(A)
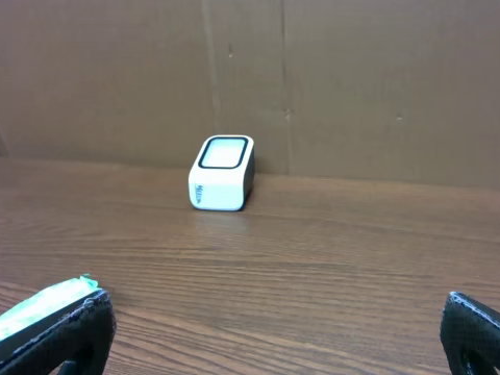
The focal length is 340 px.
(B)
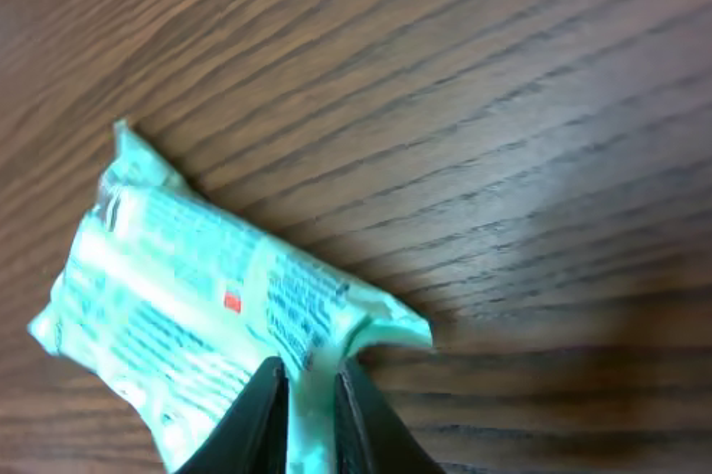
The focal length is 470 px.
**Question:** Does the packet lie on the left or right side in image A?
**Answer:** left

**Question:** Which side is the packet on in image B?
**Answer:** left

